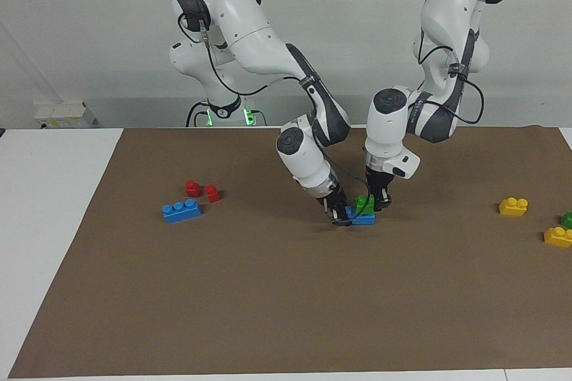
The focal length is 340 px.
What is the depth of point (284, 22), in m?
1.561
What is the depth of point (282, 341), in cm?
82.0
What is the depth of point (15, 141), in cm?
117.2
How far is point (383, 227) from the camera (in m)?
1.013
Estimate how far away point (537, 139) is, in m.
1.224
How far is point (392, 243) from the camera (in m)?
0.976
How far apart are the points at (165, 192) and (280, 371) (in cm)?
63.7
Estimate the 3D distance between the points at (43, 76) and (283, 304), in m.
1.791
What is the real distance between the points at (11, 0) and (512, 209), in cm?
210.5
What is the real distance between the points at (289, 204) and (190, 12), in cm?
55.3
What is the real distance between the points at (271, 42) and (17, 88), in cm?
180.2
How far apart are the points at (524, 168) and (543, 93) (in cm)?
109.8
